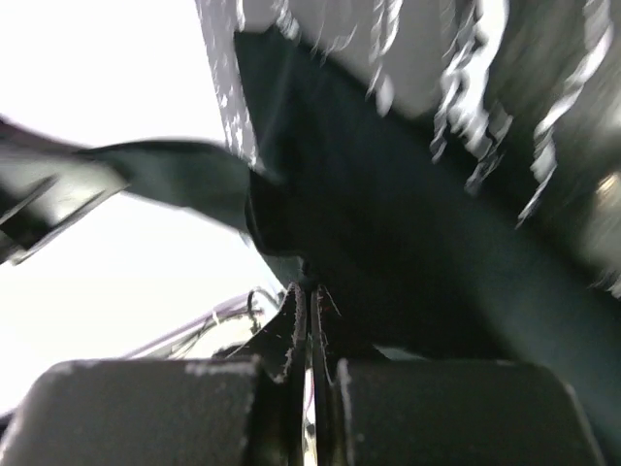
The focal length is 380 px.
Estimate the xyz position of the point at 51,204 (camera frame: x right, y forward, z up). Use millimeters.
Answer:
(-143, 205, 18)

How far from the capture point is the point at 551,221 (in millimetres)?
139

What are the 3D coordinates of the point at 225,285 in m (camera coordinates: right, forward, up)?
(-0.207, 0.885, -0.113)

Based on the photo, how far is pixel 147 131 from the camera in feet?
1.815

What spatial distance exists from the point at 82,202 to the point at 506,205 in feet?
0.688

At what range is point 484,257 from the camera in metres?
0.173

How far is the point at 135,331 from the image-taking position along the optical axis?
2.790 feet

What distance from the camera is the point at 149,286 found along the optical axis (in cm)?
77.7

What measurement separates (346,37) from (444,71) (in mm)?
72

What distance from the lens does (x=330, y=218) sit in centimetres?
25.7

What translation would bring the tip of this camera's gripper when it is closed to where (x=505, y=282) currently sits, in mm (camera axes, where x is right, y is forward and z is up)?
(86, 18, -1)

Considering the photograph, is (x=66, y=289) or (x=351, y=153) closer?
(x=351, y=153)

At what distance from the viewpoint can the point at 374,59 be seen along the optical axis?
0.191 metres

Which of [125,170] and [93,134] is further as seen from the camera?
[93,134]

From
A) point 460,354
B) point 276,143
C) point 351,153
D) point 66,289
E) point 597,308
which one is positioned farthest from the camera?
point 66,289

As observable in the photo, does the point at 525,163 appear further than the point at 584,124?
Yes

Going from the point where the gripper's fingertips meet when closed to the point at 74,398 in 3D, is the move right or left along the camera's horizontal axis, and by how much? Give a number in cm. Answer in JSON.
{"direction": "left", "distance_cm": 1.9}

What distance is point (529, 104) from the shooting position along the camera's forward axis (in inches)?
5.07

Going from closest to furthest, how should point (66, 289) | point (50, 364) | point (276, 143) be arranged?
point (276, 143) → point (66, 289) → point (50, 364)

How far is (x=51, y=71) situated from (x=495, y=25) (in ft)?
1.675

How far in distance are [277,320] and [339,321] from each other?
0.053 ft

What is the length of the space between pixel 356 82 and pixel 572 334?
16.0cm

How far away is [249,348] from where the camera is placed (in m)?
0.082

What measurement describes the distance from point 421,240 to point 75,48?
0.476 m

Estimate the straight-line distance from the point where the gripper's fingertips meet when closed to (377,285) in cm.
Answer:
9.5

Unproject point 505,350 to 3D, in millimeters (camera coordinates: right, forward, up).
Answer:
(91, 179, -54)

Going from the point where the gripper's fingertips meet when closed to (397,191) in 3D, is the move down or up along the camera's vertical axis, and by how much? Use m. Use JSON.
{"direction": "up", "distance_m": 0.044}
